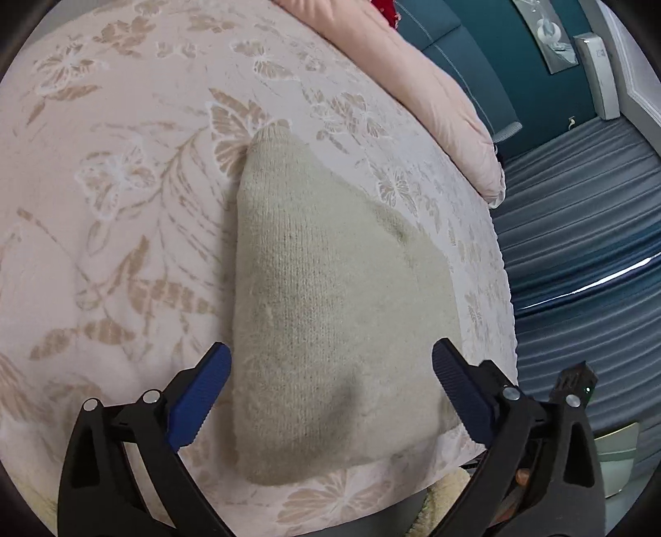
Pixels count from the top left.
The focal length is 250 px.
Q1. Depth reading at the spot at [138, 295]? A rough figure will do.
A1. Maybe 5 in.

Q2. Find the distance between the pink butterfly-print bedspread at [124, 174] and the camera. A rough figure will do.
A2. About 5 in from the camera.

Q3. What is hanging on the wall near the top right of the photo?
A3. It is a rectangular picture in mostly grey and white tones.

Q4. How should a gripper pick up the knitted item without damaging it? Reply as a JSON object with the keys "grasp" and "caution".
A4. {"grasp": "Pinch the folded layers together gently and lift slowly, supporting it from below if possible", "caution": "Avoid snagging or stretching the knit, and don't grab the bed cover underneath"}

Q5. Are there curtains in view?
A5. Yes, blue-grey ones.

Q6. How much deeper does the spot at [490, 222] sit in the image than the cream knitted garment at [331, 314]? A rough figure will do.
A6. It's 44 in deeper.

